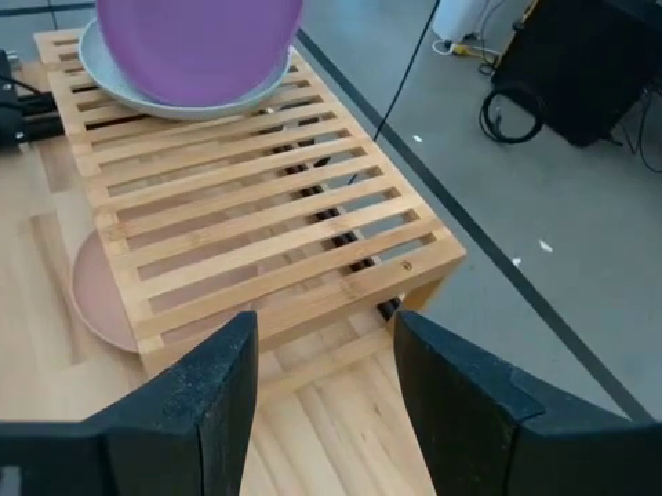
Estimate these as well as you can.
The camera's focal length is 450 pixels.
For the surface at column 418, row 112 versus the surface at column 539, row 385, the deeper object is the surface at column 418, row 112.
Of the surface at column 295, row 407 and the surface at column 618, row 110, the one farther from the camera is the surface at column 618, row 110.
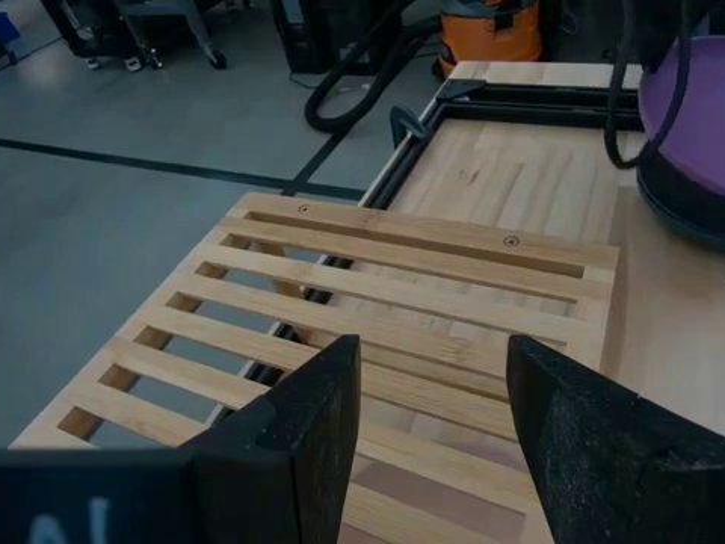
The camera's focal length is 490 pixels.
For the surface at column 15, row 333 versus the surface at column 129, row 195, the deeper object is the surface at column 129, row 195.
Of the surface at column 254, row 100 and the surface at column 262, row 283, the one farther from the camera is the surface at column 254, row 100.
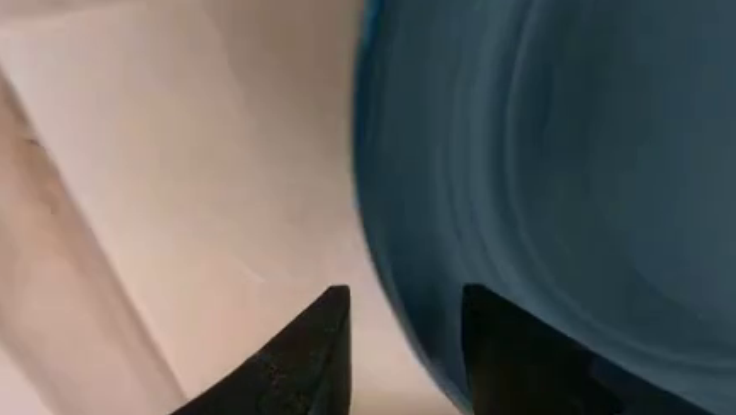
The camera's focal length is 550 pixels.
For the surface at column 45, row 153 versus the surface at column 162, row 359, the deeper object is the surface at column 162, row 359.
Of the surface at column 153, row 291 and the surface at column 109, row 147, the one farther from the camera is the surface at column 153, row 291.
